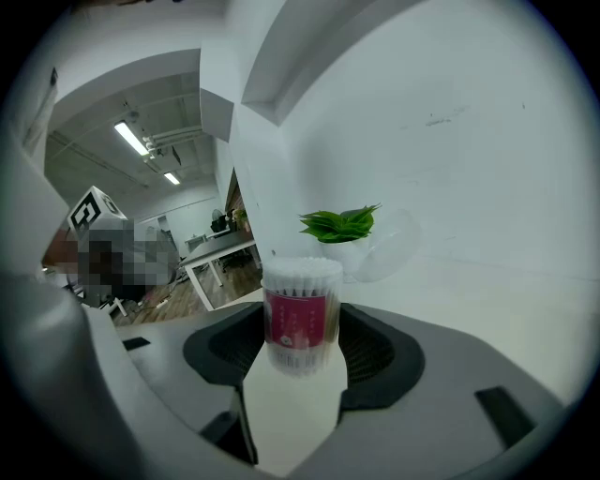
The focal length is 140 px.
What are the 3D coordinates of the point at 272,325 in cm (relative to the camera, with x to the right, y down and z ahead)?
(-1.7, 5.3, 7.7)

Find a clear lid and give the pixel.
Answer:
(393, 245)

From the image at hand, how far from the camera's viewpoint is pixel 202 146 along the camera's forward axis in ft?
9.650

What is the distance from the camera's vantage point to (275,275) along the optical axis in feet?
0.243

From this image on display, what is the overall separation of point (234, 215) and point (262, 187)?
126.4 centimetres

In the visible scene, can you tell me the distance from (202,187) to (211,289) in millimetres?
4011

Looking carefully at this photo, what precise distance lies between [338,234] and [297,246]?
18.42 inches

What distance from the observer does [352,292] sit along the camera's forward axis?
0.253 m

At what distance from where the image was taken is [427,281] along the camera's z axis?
0.200 m

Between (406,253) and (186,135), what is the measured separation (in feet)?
12.030

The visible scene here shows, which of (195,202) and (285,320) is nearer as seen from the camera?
(285,320)

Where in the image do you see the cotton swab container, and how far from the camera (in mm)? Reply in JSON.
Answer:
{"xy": [302, 314], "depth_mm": 70}

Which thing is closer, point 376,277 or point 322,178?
point 376,277

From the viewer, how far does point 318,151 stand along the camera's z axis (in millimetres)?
445

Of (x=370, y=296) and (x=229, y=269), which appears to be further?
(x=229, y=269)

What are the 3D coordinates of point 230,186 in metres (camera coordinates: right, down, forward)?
(-1.025, -0.753, 1.867)

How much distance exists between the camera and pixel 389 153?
0.264 m

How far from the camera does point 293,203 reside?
66.7 centimetres

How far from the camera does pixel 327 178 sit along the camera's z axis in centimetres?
45.7
